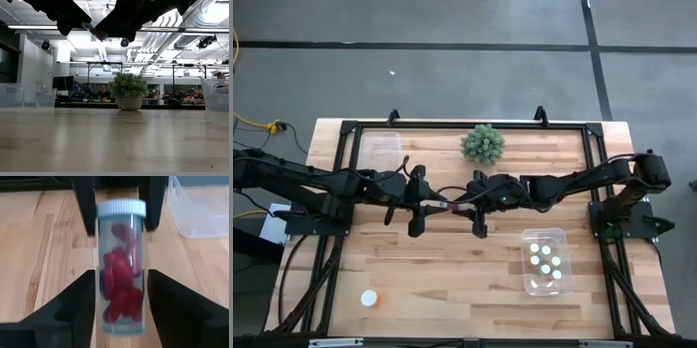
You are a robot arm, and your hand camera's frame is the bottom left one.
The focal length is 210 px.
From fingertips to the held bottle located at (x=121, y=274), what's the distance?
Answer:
1.5 centimetres
